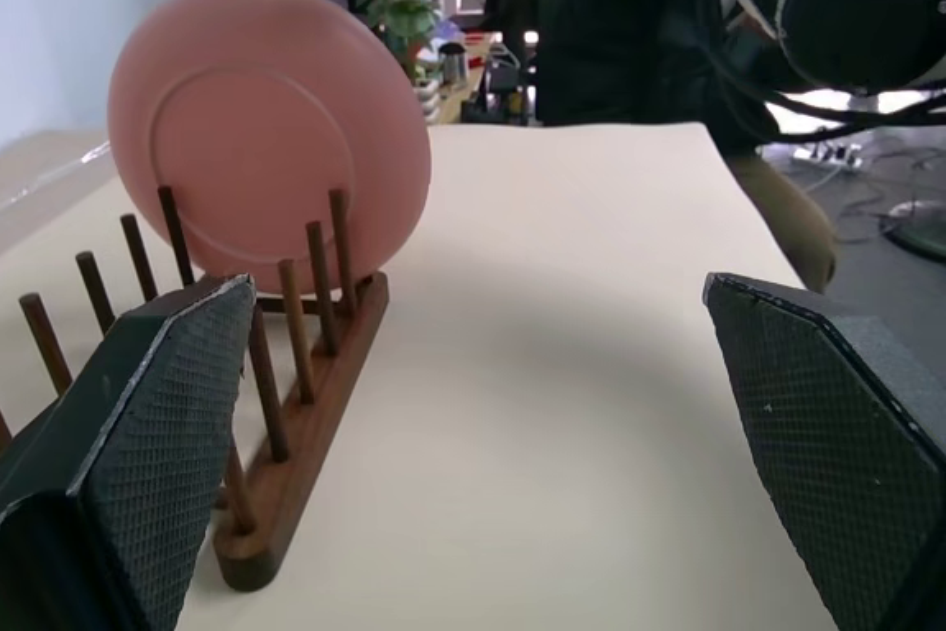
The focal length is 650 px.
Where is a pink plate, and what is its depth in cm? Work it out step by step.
Position in the image: (258, 101)
Edges: (149, 17), (389, 257)
Size in pixels = sqrt((389 - 149)^2 + (257 - 17)^2) = 339 px
Physical size: about 18.3 cm
Distance from the camera = focal length * physical size / size in pixels = 650 * 18.3 / 339 = 35.1 cm
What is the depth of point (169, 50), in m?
0.335
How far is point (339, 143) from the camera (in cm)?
34.6
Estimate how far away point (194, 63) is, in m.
0.336
